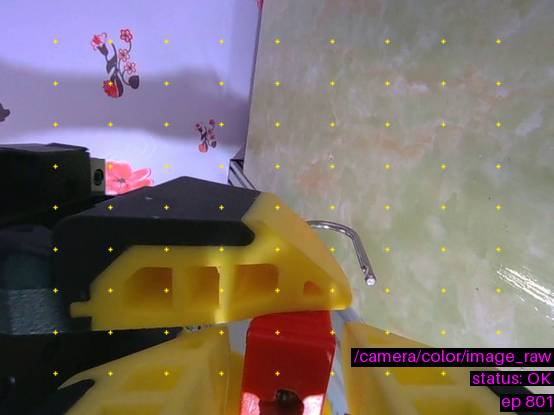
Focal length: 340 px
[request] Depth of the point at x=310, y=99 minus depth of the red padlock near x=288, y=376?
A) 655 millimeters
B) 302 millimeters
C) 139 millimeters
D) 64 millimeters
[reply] B) 302 millimeters
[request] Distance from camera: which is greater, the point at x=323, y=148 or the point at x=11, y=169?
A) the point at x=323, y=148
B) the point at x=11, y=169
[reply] A) the point at x=323, y=148
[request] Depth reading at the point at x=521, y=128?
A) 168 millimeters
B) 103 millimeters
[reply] A) 168 millimeters
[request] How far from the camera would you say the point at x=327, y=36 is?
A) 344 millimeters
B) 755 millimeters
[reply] A) 344 millimeters
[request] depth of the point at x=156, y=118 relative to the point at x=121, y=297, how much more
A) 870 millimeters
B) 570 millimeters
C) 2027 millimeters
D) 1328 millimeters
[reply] B) 570 millimeters
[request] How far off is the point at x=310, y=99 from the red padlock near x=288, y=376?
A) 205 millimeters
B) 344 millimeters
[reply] B) 344 millimeters
